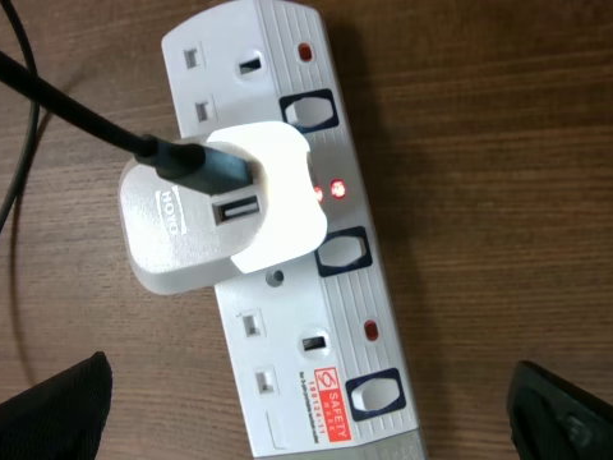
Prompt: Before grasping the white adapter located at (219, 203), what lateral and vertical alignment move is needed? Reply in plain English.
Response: 0.028 m to the left and 0.026 m up.

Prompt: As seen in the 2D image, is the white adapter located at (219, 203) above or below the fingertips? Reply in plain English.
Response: The white adapter located at (219, 203) appears above the fingertips in the 2D image.

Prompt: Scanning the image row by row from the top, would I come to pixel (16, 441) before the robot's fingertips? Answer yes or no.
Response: No.

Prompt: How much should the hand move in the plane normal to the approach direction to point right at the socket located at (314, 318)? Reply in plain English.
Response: Aligning the claw with the socket located at (314, 318) in the gripper's frame takes 0.002 m to the right and 0.023 m down.

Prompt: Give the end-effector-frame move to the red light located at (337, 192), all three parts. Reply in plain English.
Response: To get to the red light located at (337, 192): 0.010 m to the right, 0.019 m up and 0.076 m forward.

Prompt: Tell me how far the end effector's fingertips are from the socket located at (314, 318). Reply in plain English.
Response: I estimate 0.060 m.

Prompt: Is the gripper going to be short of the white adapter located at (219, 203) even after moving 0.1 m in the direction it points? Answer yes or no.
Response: No

